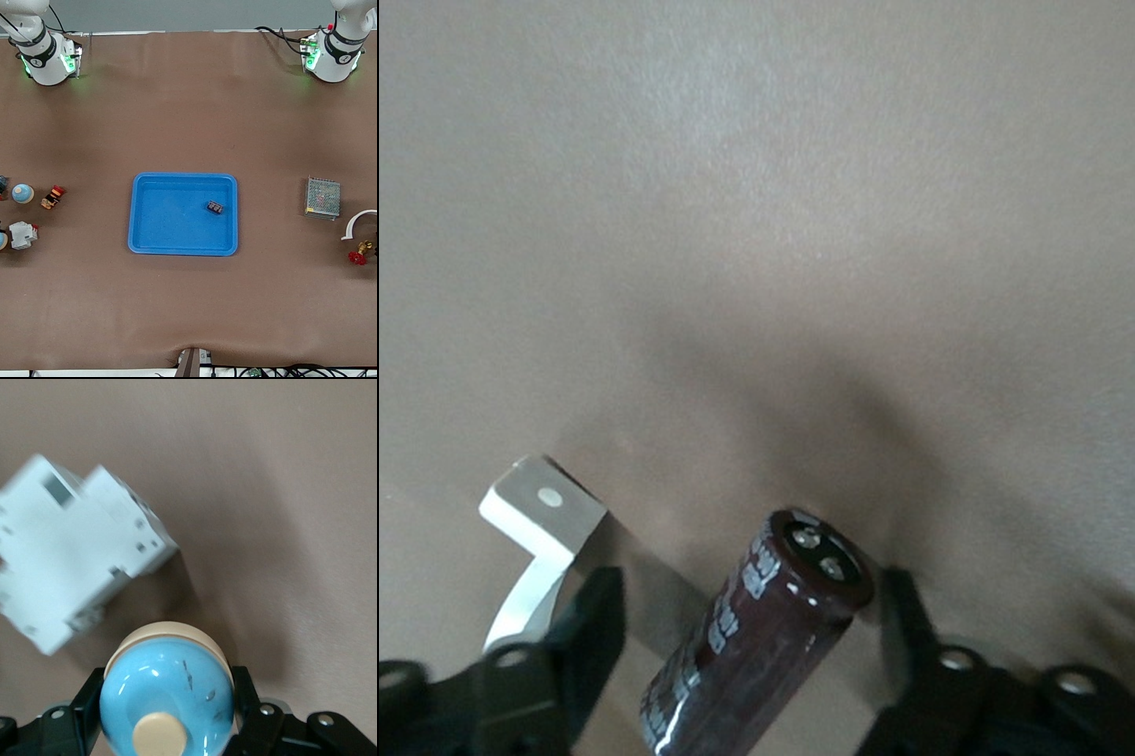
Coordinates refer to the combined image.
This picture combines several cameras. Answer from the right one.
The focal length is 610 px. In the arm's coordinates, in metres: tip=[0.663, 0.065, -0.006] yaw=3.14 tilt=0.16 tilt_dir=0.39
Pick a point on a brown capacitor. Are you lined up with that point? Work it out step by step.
Brown capacitor: pixel (751, 638)
Going straight down, the gripper lands at: (750, 615)
Error right in the image ~ 0.007 m
Error up in the image ~ 0.012 m (measured in the arm's xy plane; from this camera angle, the point appears below the landing spot)
Image right, in the arm's axes = (cos(yaw), sin(yaw)) = (cos(3.14), sin(3.14)) = (-1.000, 0.002)
Image up, in the arm's axes = (-sin(yaw), cos(yaw)) = (-0.002, -1.000)
Move = error right * image right + error up * image up = 0.007 * (-1.000, 0.002) + 0.012 * (-0.002, -1.000) = (-0.007, -0.012) m
New position = tip + move = (0.663, 0.065) + (-0.007, -0.012) = (0.656, 0.053) m
Distance to move = sqrt((-0.007)**2 + (-0.012)**2) = 0.014 m
Lined up (within 0.02 m)? 0.014 < 0.02, so yes
